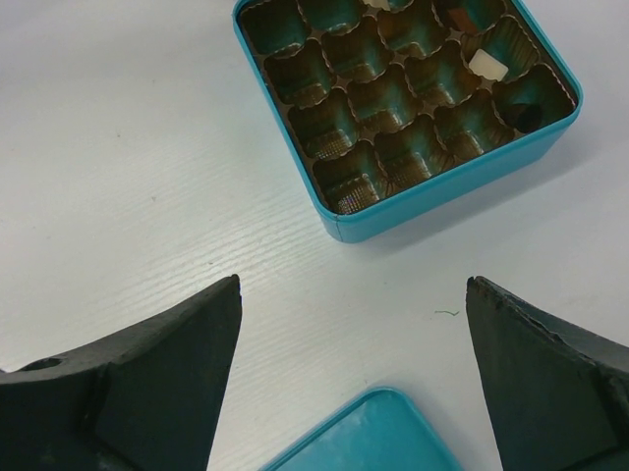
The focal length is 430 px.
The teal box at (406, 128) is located 16.6 cm from the end effector's fingertips.
